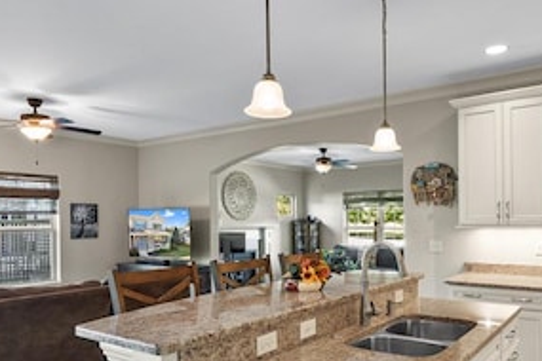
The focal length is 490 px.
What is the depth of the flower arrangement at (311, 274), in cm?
251.0
